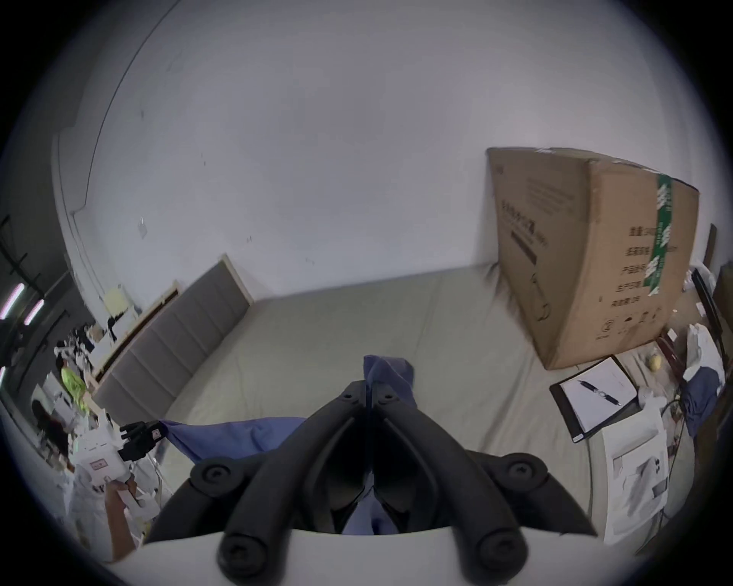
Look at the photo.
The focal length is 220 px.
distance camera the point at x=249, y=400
63.8cm
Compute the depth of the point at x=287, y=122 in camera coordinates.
71.6cm
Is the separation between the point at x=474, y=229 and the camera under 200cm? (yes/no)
yes
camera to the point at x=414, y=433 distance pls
6.5cm
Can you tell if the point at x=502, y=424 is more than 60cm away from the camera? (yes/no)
no
